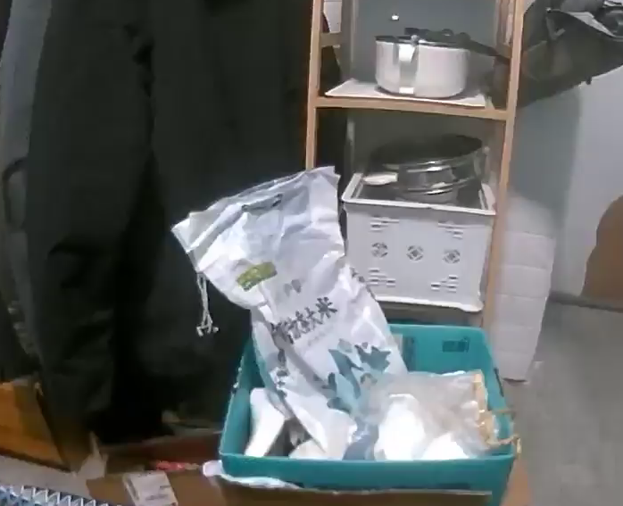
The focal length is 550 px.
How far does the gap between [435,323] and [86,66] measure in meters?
0.637

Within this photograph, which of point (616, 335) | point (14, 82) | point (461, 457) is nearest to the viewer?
point (461, 457)

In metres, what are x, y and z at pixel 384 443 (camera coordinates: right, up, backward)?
(0.084, -0.225, -0.619)

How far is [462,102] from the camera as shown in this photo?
0.779 metres

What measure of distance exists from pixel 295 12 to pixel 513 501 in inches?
33.11

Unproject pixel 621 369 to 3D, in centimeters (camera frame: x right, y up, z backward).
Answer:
(83.7, -28.8, -129.7)

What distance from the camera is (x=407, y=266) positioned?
0.824 m

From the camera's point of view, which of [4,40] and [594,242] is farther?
[594,242]

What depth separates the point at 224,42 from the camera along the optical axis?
0.762 meters

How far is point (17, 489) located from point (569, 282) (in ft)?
5.289

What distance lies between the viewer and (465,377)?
22.74 inches

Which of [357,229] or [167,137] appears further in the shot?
[357,229]

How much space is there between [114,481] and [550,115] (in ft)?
3.440

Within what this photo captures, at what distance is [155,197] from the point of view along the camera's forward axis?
2.302 feet

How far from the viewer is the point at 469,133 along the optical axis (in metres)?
1.028

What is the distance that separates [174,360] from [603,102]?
132.2 centimetres

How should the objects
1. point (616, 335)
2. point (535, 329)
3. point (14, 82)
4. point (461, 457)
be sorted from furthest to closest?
point (616, 335)
point (535, 329)
point (14, 82)
point (461, 457)

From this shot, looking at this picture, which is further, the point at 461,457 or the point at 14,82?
the point at 14,82

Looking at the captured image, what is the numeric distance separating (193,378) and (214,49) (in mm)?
472

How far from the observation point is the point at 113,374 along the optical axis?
2.482ft

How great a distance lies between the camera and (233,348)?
2.510 ft

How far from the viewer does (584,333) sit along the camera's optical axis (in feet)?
4.819

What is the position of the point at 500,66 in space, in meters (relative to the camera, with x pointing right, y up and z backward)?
(0.296, 0.323, -0.846)
